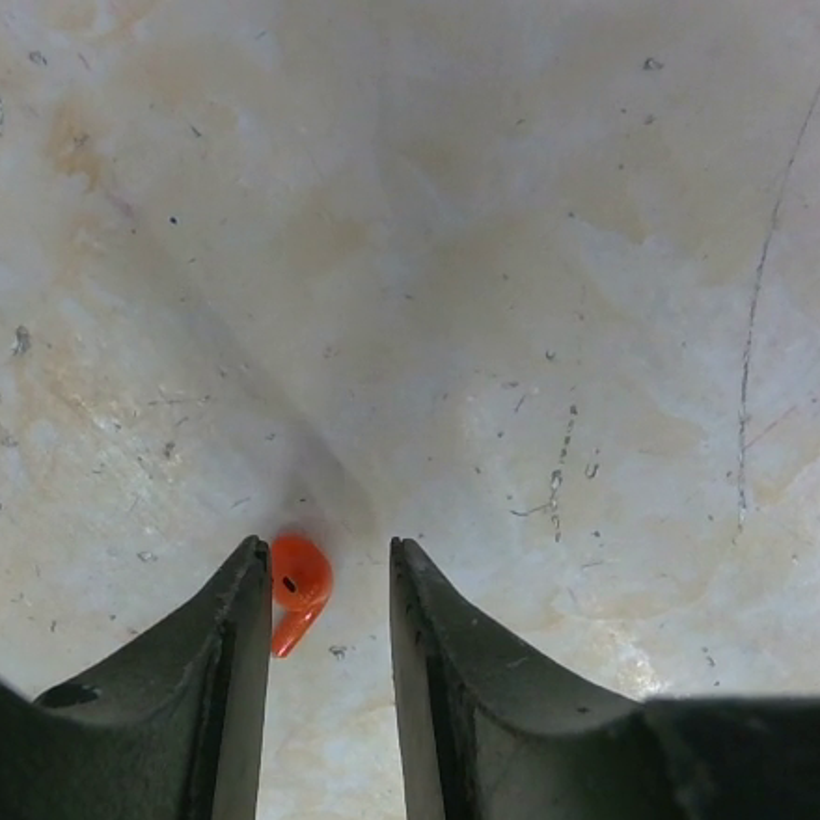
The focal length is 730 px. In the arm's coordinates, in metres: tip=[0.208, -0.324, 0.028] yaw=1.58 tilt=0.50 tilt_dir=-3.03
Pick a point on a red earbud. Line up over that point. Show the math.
Red earbud: at (300, 587)
Going straight down, the gripper lands at: (335, 510)
Offset right in the image ≈ -0.008 m
Offset up in the image ≈ -0.017 m
Image right, in the arm's axes = (cos(yaw), sin(yaw)) = (cos(1.58), sin(1.58)) = (-0.009, 1.000)
Image up, in the arm's axes = (-sin(yaw), cos(yaw)) = (-1.000, -0.009)
Move = offset right × image right + offset up × image up = -0.008 × (-0.009, 1.000) + (-0.017) × (-1.000, -0.009) = (0.017, -0.008) m
New position = tip + move = (0.208, -0.324) + (0.017, -0.008) = (0.225, -0.332) m
Length of the move = √(0.017² + (-0.008)²) = 0.019 m
Lined up to begin with (within 0.02 m)? 0.019 < 0.02, so yes
